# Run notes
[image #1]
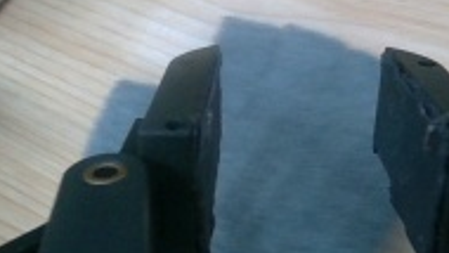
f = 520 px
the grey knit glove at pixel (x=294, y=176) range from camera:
0.156 meters
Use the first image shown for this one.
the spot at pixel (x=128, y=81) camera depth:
0.197 meters
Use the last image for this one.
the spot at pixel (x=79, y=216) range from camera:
0.063 meters
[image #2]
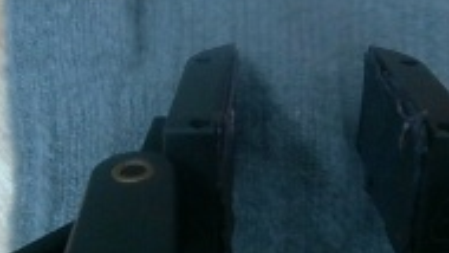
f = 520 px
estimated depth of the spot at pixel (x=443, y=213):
0.074 meters
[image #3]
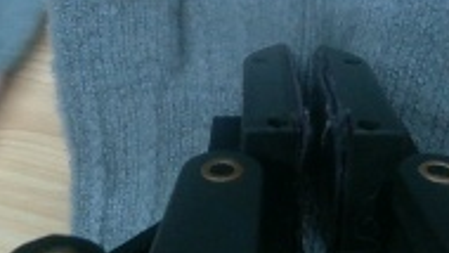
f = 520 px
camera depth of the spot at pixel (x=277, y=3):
0.096 meters
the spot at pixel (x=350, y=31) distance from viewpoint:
0.096 meters
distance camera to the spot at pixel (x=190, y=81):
0.099 meters
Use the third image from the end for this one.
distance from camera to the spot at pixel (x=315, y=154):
0.157 meters
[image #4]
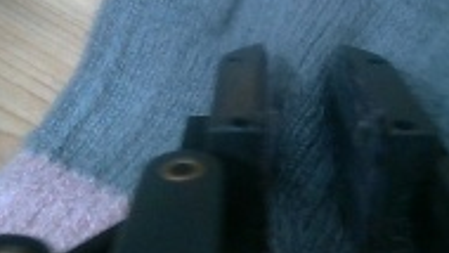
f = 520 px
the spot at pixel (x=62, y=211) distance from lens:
0.115 meters
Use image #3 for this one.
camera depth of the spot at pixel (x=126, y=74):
0.100 meters
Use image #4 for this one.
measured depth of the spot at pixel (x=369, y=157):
0.078 meters
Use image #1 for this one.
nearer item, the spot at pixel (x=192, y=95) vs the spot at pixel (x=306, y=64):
the spot at pixel (x=192, y=95)
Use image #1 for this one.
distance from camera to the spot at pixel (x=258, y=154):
0.162 meters
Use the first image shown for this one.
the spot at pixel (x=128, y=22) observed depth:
0.211 meters
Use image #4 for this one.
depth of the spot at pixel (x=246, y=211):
0.078 meters
